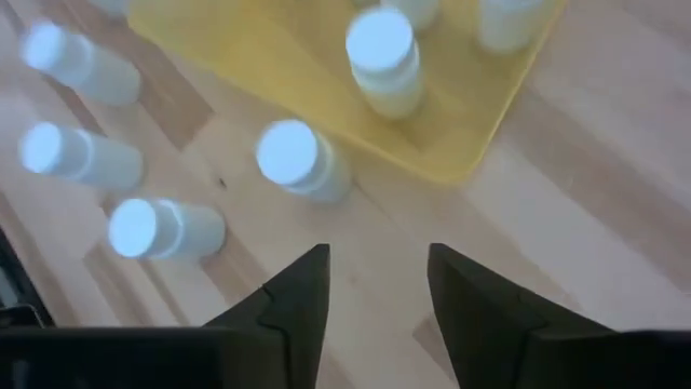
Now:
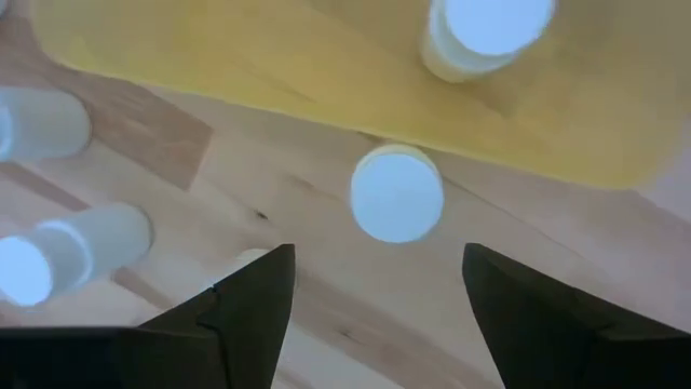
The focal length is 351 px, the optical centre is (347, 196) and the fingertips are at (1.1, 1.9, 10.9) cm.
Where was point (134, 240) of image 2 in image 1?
[128, 174]
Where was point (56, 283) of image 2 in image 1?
[56, 165]
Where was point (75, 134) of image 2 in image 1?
[126, 90]
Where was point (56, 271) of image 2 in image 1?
[62, 161]
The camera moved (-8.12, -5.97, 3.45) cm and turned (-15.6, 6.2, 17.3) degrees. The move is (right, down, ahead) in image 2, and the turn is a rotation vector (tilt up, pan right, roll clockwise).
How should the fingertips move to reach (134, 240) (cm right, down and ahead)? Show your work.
Same point in image 1: (128, 174)
Lens distortion: small
Without the rotation = (128, 174) rotated by (15.6, -6.2, -17.3) degrees = (52, 152)
Parallax in y = 152 - 240 = -88 px
Pixels from centre = 152 - 196 = -44 px
Depth = (focal length * move down - pixels from centre * move ahead) / parallax = (351 * (-5.97) - (-44) * 3.45) / (-88) = (-2095.47 - (-151.8)) / (-88) = -1943.67 / (-88) = 22.1 cm
Right of the camera: about -13.6 cm
Down from the camera: about 2.8 cm
From the fingertips = (right, down, depth) - fingertips = (-13.6, 2.8, 22.1) - (1.1, 1.9, 10.9) = (-14.7, 0.9, 11.2) cm
Between the fingers? no
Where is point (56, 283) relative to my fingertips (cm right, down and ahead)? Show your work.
Same point in image 1: (56, 165)
Lens distortion: small
Without the rotation = (56, 165) rotated by (15.6, -6.2, -17.3) degrees = (-35, 166)
Parallax in y = 166 - 283 = -117 px
Pixels from centre = 166 - 196 = -30 px
Depth = (focal length * move down - pixels from centre * move ahead) / parallax = (351 * (-5.97) - (-30) * 3.45) / (-117) = (-2095.47 - (-103.5)) / (-117) = -1991.97 / (-117) = 17.0 cm
Right of the camera: about -14.3 cm
Down from the camera: about 4.3 cm
From the fingertips = (right, down, depth) - fingertips = (-14.3, 4.3, 17.0) - (1.1, 1.9, 10.9) = (-15.4, 2.4, 6.1) cm
Between the fingers? no
